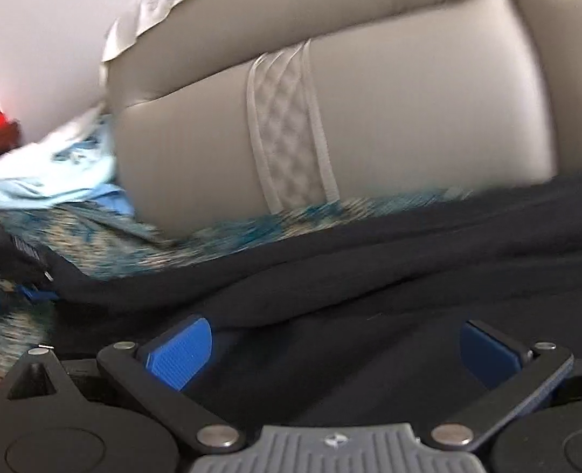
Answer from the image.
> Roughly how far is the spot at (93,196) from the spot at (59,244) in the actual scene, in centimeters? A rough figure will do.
Looks like 12 centimeters.
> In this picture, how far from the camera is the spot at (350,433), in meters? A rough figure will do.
The spot at (350,433) sits about 0.06 meters away.
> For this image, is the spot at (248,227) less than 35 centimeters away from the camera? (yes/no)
No
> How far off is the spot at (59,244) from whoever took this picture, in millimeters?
Close to 537 millimeters.
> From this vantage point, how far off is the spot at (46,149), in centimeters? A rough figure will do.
The spot at (46,149) sits about 73 centimeters away.
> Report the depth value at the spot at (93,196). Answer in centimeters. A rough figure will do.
About 63 centimeters.
